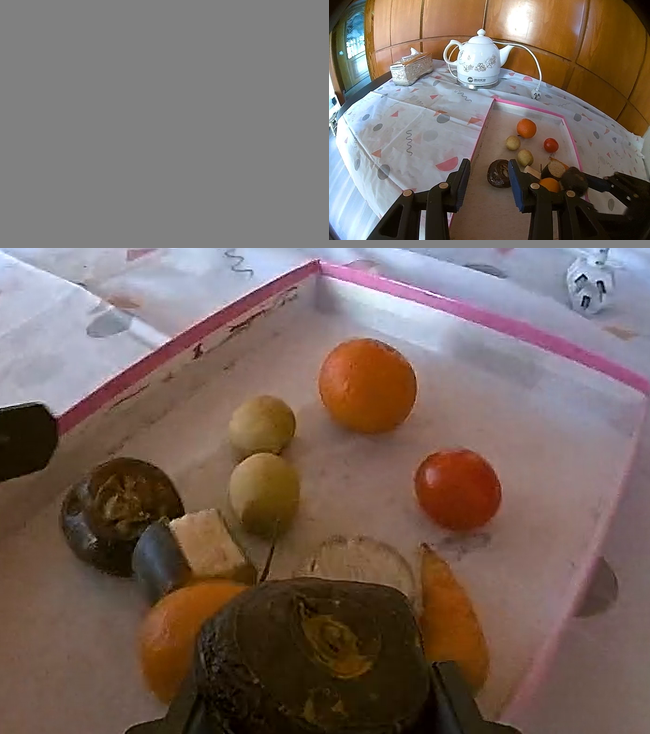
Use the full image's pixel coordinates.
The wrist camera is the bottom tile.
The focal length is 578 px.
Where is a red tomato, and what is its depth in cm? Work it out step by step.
Location: (457, 488)
Edge pixels: (425, 458), (489, 522)
Span in pixels = sqrt((489 - 425)**2 + (522 - 458)**2) = 91 px
Physical span ~ 3.1 cm
Depth = focal length * physical span / span in pixels = 578 * 3.1 / 91 = 19.7 cm
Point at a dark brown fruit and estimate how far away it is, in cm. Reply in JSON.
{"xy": [118, 513], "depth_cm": 17.9}
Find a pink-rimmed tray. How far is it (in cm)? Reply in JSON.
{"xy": [473, 319], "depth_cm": 25.8}
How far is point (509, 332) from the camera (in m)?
0.250
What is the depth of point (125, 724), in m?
0.157
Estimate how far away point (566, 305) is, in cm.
32.5
